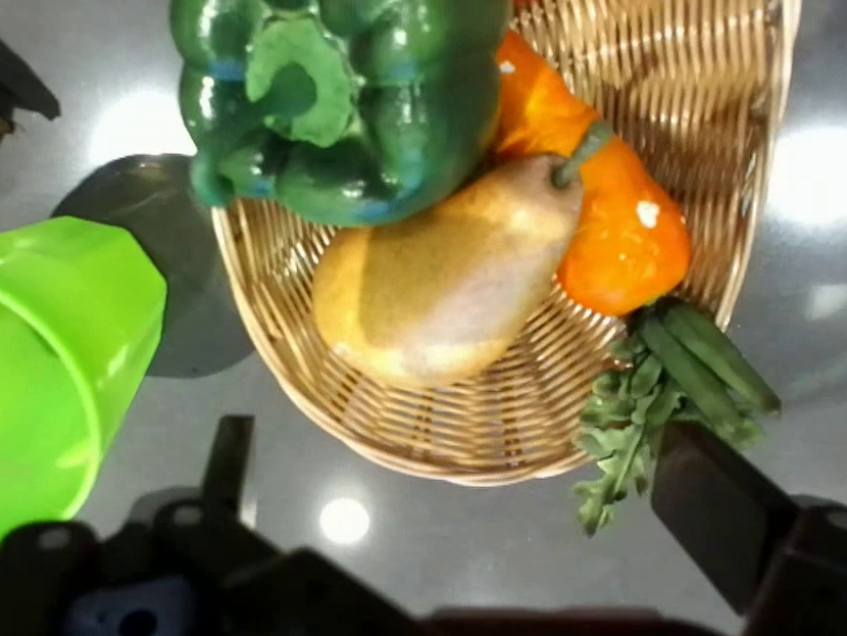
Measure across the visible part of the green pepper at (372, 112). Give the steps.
True size ~ 7.8 cm
Edge pixels: (182, 112), (496, 112)
Apparent size = 496 - 182 = 314 px
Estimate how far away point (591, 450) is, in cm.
25.7
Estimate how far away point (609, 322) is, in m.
0.277
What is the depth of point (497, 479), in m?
0.270
